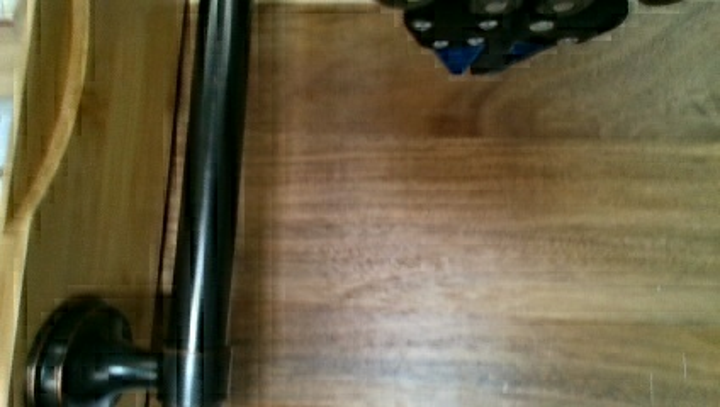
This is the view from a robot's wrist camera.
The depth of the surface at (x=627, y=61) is 25.7 cm.
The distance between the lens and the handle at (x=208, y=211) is 19.8 cm.
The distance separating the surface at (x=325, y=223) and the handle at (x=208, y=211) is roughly 7.6 cm.
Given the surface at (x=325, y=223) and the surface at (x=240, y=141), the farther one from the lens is the surface at (x=325, y=223).
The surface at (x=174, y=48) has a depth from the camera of 27.3 cm.
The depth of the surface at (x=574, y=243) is 24.8 cm.
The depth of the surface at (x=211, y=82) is 20.5 cm.
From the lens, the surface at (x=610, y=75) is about 25.7 cm away.
